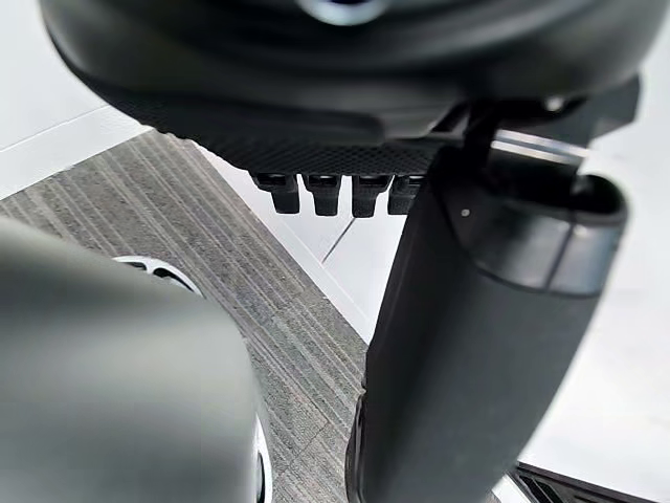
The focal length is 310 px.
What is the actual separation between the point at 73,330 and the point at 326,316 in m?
0.51

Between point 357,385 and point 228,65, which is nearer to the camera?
point 228,65

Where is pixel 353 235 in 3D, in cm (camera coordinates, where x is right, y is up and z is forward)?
(0.6, 4.1, 42.0)

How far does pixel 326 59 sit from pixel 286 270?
2.018 ft

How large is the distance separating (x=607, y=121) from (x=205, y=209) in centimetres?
67.7

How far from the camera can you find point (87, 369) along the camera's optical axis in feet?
0.40

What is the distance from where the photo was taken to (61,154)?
52.2 cm

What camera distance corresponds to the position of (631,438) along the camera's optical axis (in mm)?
269

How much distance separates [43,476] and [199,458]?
5.1 centimetres

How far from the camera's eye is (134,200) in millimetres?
595

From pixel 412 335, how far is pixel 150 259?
2.100 ft

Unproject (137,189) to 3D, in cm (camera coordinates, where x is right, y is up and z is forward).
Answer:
(-40.9, 14.7, 60.3)

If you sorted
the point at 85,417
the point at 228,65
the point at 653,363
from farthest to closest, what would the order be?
the point at 653,363 → the point at 85,417 → the point at 228,65

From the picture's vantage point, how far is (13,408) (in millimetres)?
75

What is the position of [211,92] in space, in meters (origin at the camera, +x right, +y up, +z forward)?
(-0.021, 0.027, 0.049)

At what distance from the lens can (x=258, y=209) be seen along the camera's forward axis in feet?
2.07

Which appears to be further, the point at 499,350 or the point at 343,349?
the point at 343,349

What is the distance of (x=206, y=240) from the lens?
0.61 meters

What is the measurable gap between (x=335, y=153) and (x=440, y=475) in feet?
0.24

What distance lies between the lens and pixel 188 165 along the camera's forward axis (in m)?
0.65

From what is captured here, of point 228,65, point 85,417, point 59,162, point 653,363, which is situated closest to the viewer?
point 228,65

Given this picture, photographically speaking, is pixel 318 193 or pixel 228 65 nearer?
pixel 228 65

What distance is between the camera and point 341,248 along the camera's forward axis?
46.5 cm
